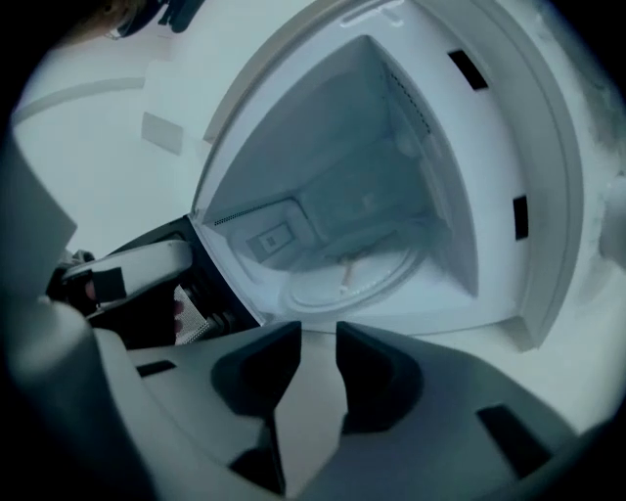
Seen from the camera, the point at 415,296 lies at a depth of 0.11 meters.
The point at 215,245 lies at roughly 0.21 meters from the camera.
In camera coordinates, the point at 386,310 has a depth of 0.11 meters.
